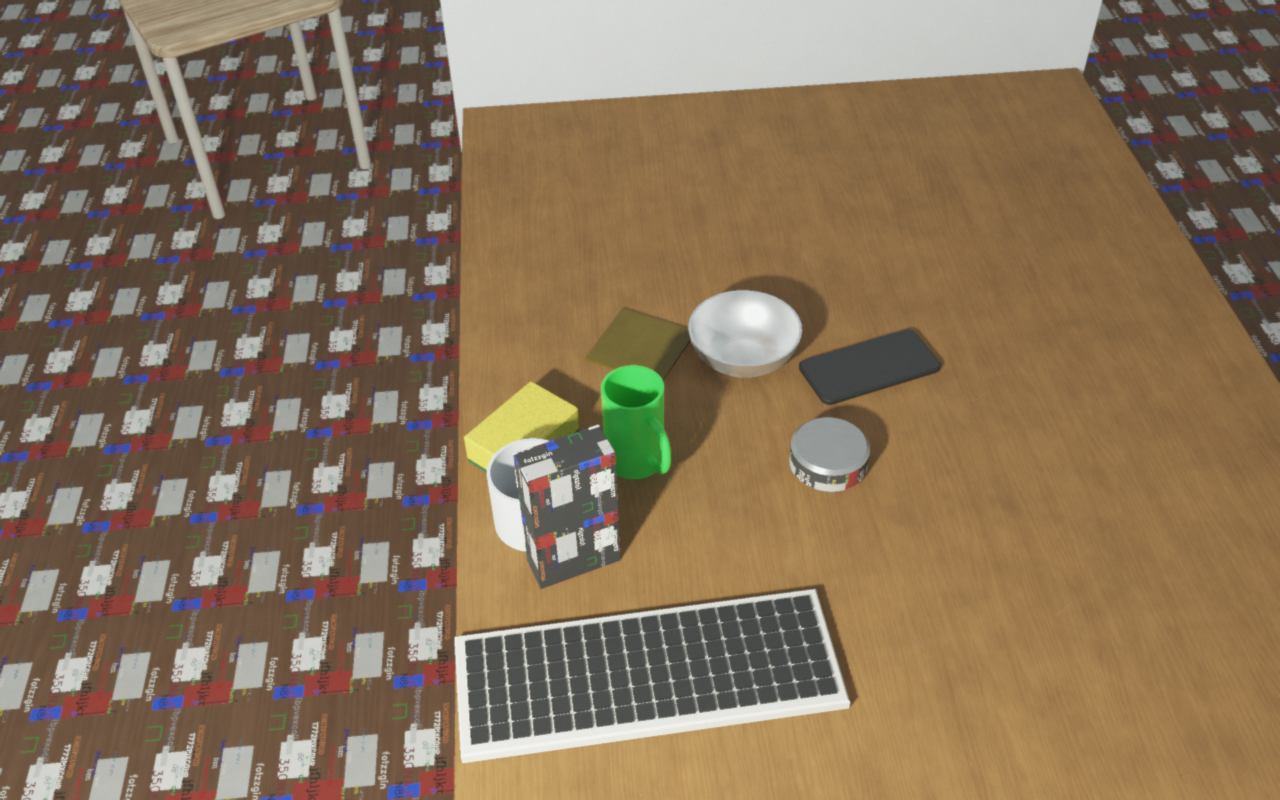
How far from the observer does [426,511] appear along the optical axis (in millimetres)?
2393

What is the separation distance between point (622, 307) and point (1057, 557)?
23.61 inches

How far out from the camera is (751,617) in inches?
48.48

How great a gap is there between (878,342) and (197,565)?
1404 mm

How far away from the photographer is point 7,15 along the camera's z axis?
3.774 metres

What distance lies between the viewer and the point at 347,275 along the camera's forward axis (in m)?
2.890

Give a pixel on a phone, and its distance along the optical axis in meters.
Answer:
[869,367], 1.485 meters

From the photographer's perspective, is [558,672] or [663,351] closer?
[558,672]

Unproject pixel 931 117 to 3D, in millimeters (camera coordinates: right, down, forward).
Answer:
(430, -417, 1867)

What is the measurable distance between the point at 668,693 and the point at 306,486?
56.72 inches

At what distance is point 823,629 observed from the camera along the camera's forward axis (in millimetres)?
1222

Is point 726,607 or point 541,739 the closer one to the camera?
point 541,739

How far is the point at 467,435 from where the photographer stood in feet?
4.512

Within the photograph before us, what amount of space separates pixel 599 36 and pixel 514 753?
110.3cm

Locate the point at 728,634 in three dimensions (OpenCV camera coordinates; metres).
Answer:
(0.085, 0.225, 1.216)

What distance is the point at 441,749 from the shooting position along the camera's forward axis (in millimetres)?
2041

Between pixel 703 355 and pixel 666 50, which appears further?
pixel 666 50

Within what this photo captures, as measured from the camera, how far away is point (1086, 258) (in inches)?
64.23

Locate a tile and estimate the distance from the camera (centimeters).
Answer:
(640,343), 152.8 centimeters
